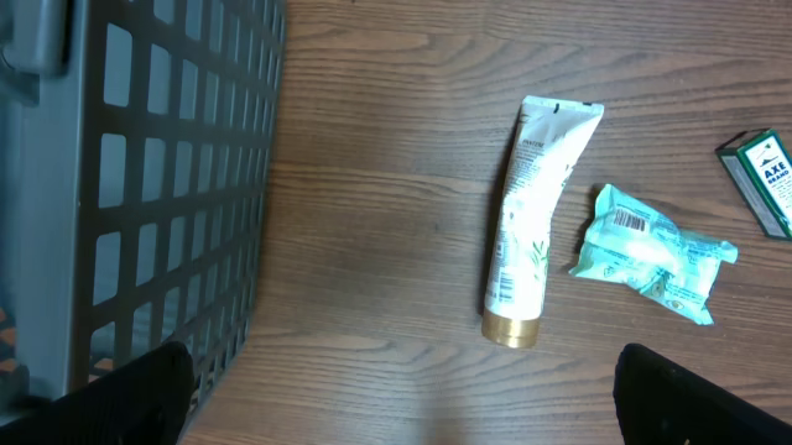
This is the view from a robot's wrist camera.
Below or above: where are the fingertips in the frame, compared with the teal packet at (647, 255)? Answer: below
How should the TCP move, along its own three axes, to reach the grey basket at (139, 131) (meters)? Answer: 0.098 meters to the left / 0.037 meters up / 0.082 meters forward
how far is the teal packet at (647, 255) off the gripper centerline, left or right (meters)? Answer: 0.202 meters to the right
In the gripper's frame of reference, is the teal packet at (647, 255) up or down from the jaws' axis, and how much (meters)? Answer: 0.092 meters down
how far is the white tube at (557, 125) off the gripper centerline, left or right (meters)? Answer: 0.124 meters to the right
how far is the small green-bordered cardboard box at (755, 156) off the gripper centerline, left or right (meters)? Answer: 0.288 meters to the right
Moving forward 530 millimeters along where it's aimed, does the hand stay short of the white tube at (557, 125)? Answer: no
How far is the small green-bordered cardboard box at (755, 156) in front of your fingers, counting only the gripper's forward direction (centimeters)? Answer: approximately 24.1 centimeters
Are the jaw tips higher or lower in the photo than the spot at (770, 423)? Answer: higher
